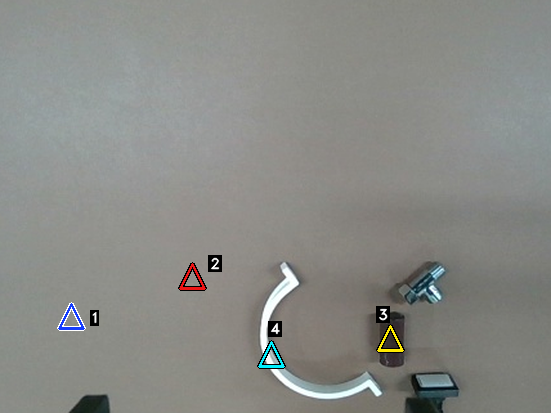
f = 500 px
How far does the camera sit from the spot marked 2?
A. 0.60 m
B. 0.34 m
A. 0.60 m
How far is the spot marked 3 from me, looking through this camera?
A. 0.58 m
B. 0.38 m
A. 0.58 m
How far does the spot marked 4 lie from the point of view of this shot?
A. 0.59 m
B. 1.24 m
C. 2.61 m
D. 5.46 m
A. 0.59 m
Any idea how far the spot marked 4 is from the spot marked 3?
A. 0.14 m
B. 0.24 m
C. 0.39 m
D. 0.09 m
A. 0.14 m
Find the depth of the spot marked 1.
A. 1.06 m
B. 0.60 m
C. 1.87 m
B. 0.60 m
